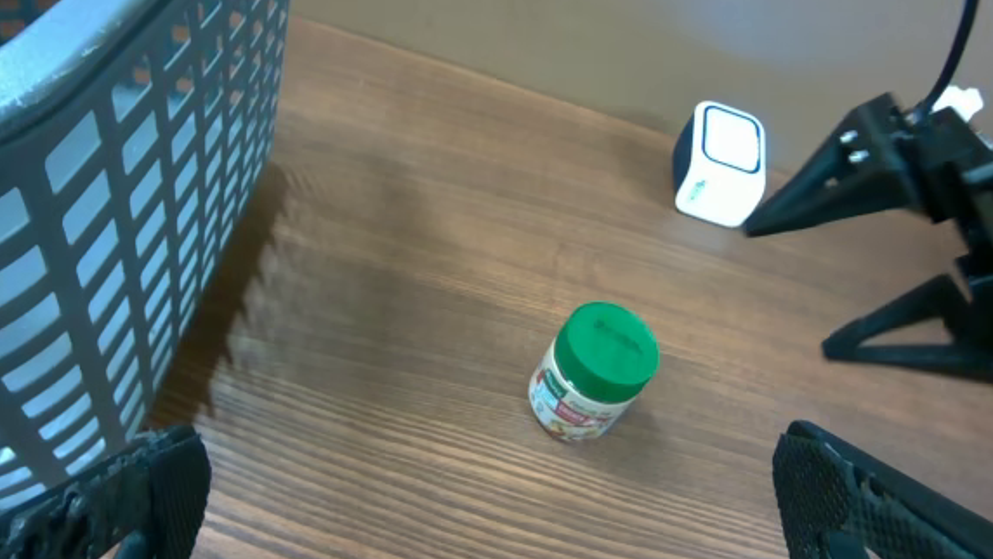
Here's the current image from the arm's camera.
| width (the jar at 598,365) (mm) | 62 |
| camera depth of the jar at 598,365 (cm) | 35 |
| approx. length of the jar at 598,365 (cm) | 10 |
